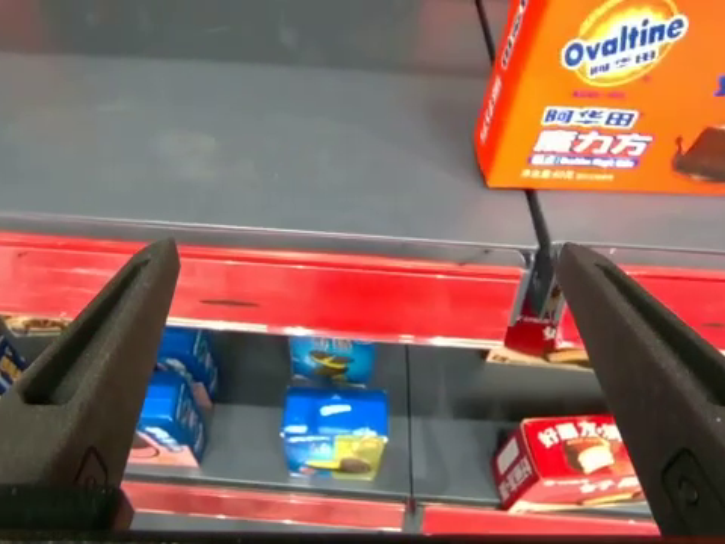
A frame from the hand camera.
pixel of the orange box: (x=656, y=91)
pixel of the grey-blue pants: Can't see any grey-blue pants
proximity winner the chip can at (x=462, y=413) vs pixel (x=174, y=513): Not in this picture
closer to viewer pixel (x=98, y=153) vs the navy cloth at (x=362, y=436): Not in view
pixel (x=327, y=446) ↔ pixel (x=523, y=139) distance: 334 millimeters
